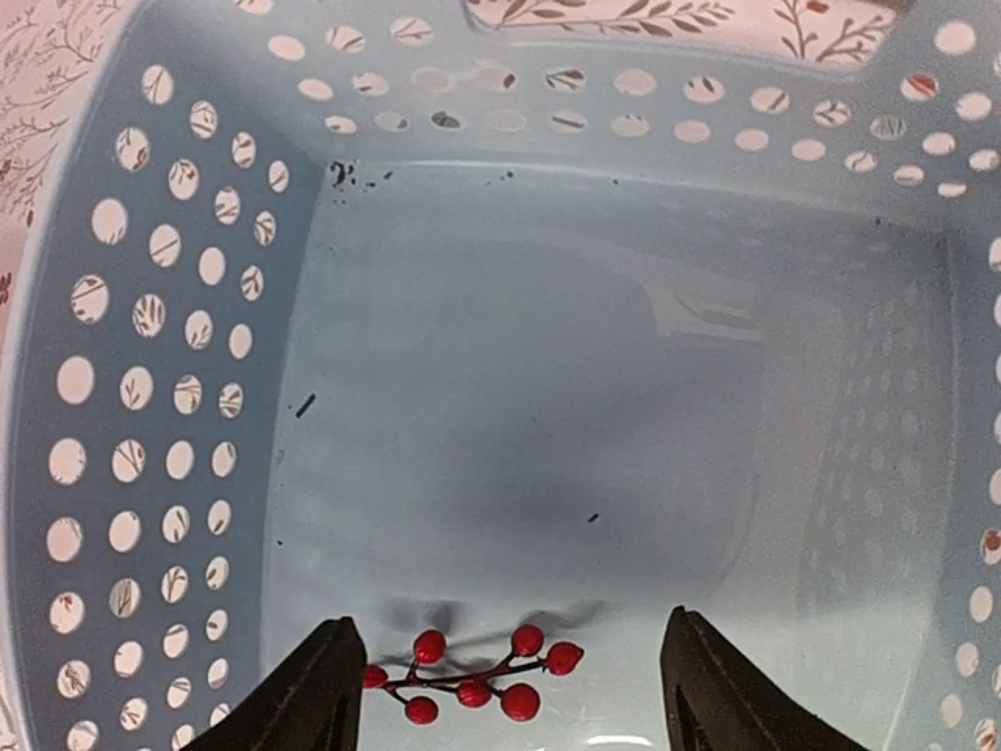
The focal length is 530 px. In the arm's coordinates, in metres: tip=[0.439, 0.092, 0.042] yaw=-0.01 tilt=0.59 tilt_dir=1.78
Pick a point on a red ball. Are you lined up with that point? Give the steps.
Red ball: pixel (520, 703)
Going straight down, the gripper lands at: (528, 597)
Offset right in the picture ≈ -0.003 m
Offset up in the picture ≈ -0.029 m
Picture right, in the arm's axes = (cos(yaw), sin(yaw)) = (cos(-0.01), sin(-0.01)) = (1.000, -0.010)
Picture up, in the arm's axes = (-sin(yaw), cos(yaw)) = (0.010, 1.000)
Move = offset right * picture right + offset up * picture up = -0.003 * (1.000, -0.010) + (-0.029) * (0.010, 1.000) = (-0.003, -0.029) m
New position = tip + move = (0.439, 0.092) + (-0.003, -0.029) = (0.436, 0.063) m
Distance to move = sqrt((-0.003)^2 + (-0.029)^2) = 0.029 m
Lined up (within 0.02 m)? 0.029 >= 0.02, so no
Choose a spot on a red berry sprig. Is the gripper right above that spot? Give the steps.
Red berry sprig: pixel (474, 689)
Going straight down, the gripper lands at: (528, 597)
Offset right in the picture ≈ -0.015 m
Offset up in the picture ≈ -0.026 m
Picture right, in the arm's axes = (cos(yaw), sin(yaw)) = (cos(-0.01), sin(-0.01)) = (1.000, -0.010)
Picture up, in the arm's axes = (-sin(yaw), cos(yaw)) = (0.010, 1.000)
Move = offset right * picture right + offset up * picture up = -0.015 * (1.000, -0.010) + (-0.026) * (0.010, 1.000) = (-0.015, -0.026) m
New position = tip + move = (0.439, 0.092) + (-0.015, -0.026) = (0.424, 0.066) m
Distance to move = sqrt((-0.015)^2 + (-0.026)^2) = 0.030 m
Lined up (within 0.02 m)? 0.030 >= 0.02, so no
